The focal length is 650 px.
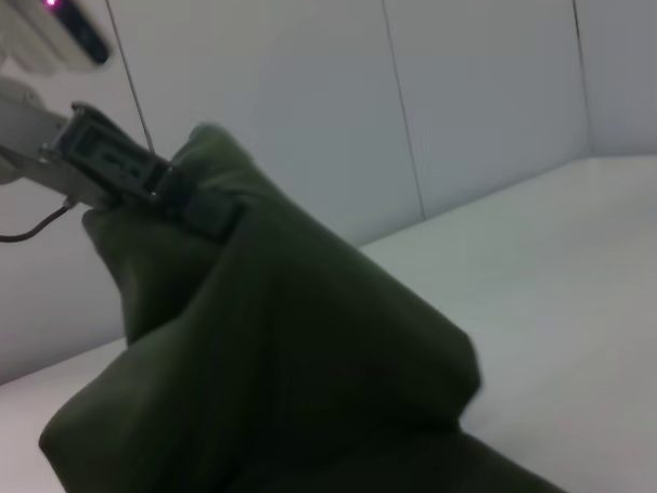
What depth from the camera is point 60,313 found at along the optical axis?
77.7 centimetres

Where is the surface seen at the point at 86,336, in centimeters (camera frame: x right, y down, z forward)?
(-29.0, 10.8, 79.4)

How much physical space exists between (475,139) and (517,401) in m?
0.689

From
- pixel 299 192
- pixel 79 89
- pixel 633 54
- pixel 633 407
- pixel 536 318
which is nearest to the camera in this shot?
pixel 633 407

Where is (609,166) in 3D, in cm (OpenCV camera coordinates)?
(46.1, -13.1, 108.1)

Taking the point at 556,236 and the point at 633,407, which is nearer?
the point at 633,407

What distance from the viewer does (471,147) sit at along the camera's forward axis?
1057 mm

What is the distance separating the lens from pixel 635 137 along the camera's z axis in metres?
1.095

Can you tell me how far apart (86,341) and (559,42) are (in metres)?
0.884

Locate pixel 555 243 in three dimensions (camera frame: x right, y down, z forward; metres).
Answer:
(0.260, -0.004, 0.754)

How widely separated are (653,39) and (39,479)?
1.012 m

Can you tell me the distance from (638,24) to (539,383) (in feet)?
2.625

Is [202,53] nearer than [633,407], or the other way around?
[633,407]

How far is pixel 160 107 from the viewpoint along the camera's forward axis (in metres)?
0.806

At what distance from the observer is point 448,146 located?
3.395 ft

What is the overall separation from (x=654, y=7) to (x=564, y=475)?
0.887 metres

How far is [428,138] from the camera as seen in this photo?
1.014 m

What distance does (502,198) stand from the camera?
103.7 cm

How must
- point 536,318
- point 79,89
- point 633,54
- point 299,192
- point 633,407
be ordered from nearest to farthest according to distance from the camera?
point 633,407 → point 536,318 → point 79,89 → point 299,192 → point 633,54

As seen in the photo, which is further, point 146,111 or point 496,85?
point 496,85

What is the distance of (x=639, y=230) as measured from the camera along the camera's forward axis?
28.73 inches

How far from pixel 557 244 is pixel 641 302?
0.690 ft

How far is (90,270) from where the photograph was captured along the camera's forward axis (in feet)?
2.585
